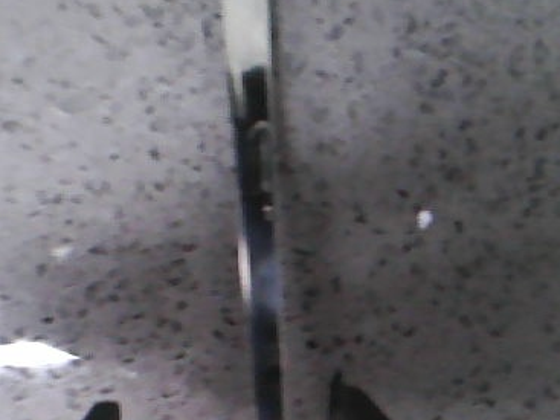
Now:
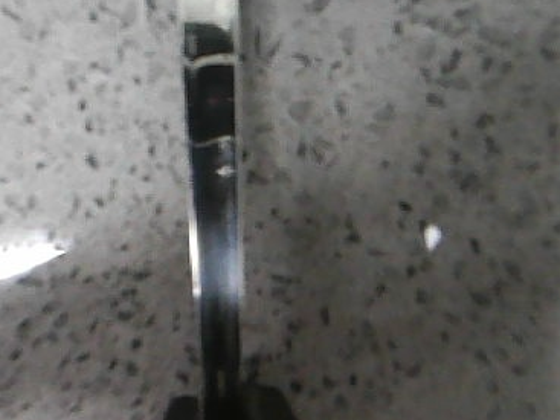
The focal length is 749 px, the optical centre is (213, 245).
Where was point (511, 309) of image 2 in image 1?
[489, 281]
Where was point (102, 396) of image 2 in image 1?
[152, 349]
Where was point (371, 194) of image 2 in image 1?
[375, 184]
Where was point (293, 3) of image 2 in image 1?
[316, 33]
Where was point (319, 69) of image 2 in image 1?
[335, 83]
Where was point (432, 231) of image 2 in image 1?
[424, 214]
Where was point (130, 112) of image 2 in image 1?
[186, 115]
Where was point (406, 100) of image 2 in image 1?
[403, 108]
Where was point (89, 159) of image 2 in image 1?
[152, 152]
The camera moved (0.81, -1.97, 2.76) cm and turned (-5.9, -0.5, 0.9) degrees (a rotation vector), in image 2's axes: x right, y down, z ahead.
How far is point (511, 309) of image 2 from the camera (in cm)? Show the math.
Match in image 1: (489, 281)
Lens distortion: small
Corrected for the turn = (489, 281) rotated by (5.9, 0.5, -0.9) degrees = (497, 199)
Disparity in y = 199 - 309 = -110 px
Pixels from centre = 199 - 245 = -46 px
Depth = (focal length * move down - pixels from centre * move ahead) / disparity = (749 * (-1.97) - (-46) * 2.76) / (-110) = (-1475.53 - (-126.96)) / (-110) = -1348.57 / (-110) = 12.3 cm
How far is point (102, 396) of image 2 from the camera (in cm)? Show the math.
Match in image 1: (152, 349)
Lens distortion: small
Corrected for the turn = (152, 349) rotated by (5.9, 0.5, -0.9) degrees = (160, 272)
Disparity in y = 272 - 396 = -124 px
Pixels from centre = 272 - 245 = 27 px
Depth = (focal length * move down - pixels from centre * move ahead) / disparity = (749 * (-1.97) - 27 * 2.76) / (-124) = (-1475.53 - 74.52) / (-124) = -1550.05 / (-124) = 12.5 cm
